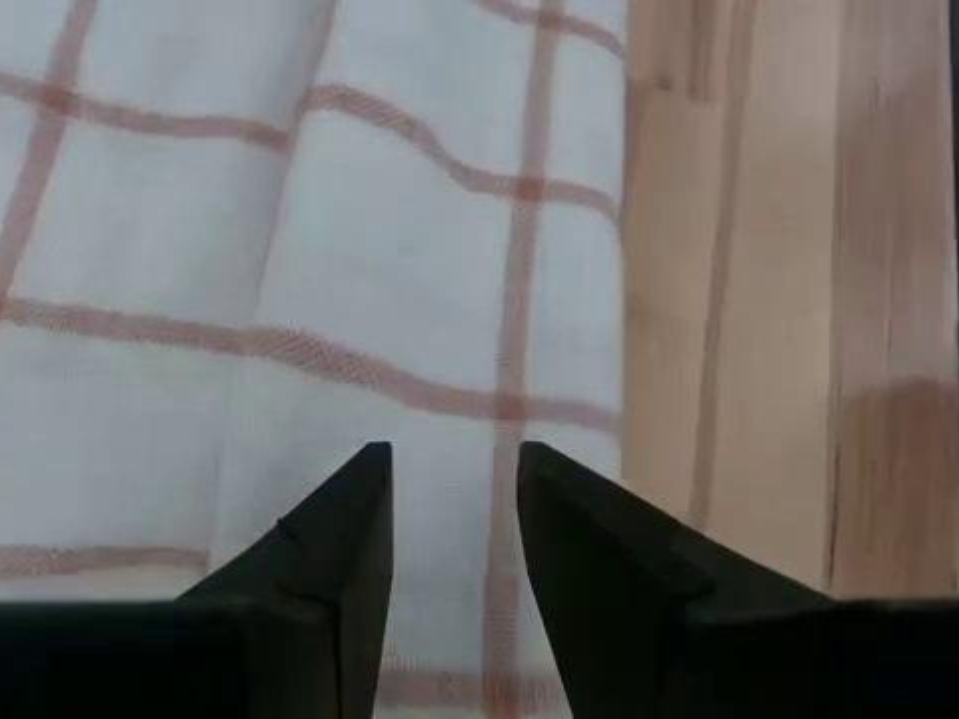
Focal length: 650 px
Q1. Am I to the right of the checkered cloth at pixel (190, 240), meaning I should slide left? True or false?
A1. true

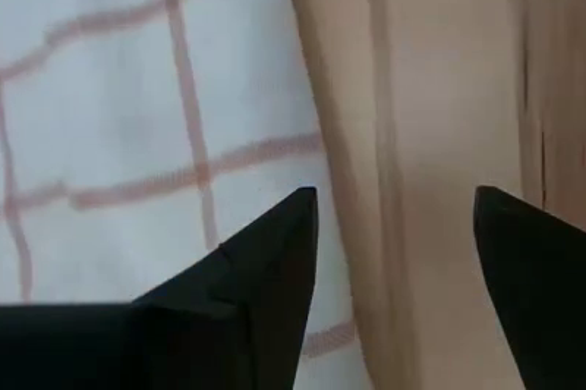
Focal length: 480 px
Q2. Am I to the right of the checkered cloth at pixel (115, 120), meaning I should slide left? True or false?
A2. true

